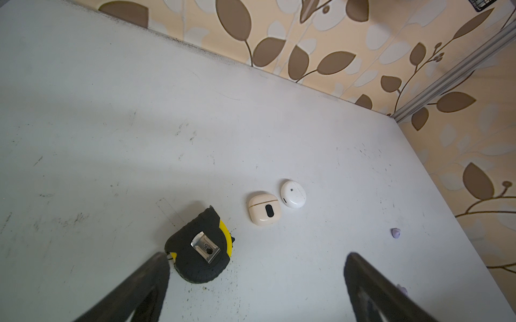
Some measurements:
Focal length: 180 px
### Is the cream case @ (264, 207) left or right of the gripper, and by how much, in cm?
right: 1.3cm

### How big is the gap between the gripper tips and the tape measure, in cm?
14.3cm

### How far must the end effector move forward until its tips are level with the cream case, in cm?
16.1cm

